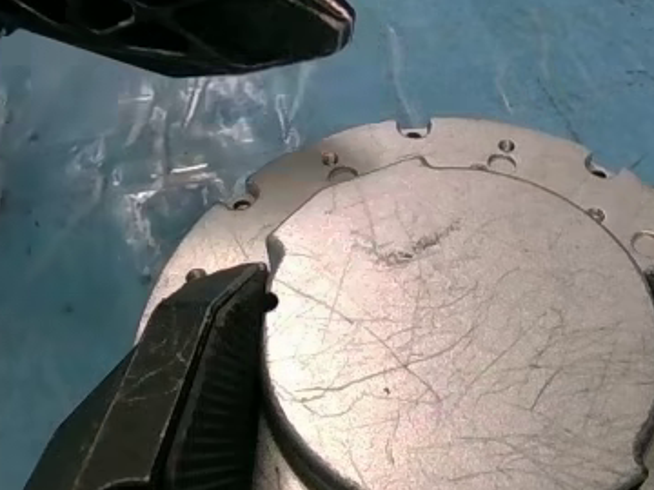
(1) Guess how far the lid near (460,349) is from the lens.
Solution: 9.1 cm
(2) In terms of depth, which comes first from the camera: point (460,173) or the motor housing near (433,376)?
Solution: the motor housing near (433,376)
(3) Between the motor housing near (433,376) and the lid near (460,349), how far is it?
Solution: 0.5 cm
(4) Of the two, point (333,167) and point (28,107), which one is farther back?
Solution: point (28,107)
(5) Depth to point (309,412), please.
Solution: 8.7 cm
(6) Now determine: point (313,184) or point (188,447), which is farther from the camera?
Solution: point (313,184)
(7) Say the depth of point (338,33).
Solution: 10.9 cm
